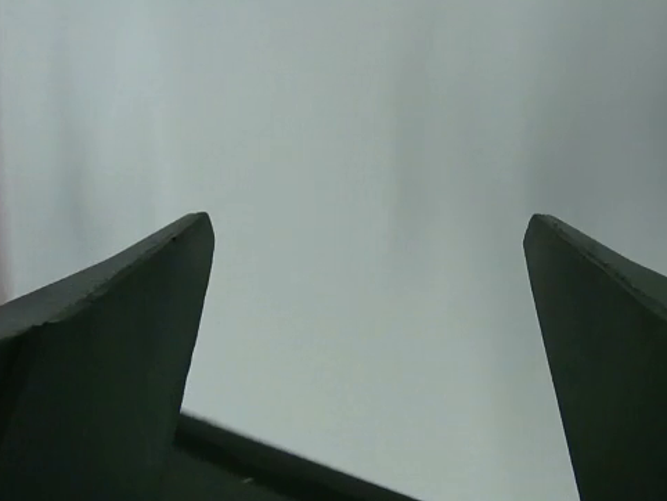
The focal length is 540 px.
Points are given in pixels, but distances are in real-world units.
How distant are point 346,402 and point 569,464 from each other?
14.4 cm

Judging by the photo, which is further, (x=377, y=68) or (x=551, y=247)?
(x=377, y=68)

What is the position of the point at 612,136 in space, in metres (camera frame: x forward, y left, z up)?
(0.254, -0.140, 0.057)

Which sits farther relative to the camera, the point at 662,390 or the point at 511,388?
the point at 511,388

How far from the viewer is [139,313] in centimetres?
10.4

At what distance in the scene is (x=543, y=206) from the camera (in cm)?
27.5

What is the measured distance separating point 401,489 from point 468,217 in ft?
0.567

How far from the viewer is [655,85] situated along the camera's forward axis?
242 mm

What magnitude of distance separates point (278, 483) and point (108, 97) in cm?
42.5

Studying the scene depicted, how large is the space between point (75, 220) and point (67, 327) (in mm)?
572

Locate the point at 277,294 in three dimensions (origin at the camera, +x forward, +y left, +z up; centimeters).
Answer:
(39.6, 4.3, -3.3)

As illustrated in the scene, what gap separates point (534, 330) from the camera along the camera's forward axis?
0.908 ft

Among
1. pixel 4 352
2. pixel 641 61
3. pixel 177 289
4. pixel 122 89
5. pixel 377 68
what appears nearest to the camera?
pixel 4 352

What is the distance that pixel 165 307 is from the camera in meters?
0.116

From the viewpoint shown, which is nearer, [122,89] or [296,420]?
[296,420]

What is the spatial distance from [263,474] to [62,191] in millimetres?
416

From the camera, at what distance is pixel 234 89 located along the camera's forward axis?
1.419ft

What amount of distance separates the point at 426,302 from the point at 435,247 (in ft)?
0.112

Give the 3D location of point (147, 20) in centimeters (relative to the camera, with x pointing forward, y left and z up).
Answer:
(52.0, 18.8, 23.0)

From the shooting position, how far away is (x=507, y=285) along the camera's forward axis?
11.31 inches

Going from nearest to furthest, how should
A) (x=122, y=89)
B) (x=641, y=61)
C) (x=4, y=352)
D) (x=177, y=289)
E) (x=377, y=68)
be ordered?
(x=4, y=352), (x=177, y=289), (x=641, y=61), (x=377, y=68), (x=122, y=89)

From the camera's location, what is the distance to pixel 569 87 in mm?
268

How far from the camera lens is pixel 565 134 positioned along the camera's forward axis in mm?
269
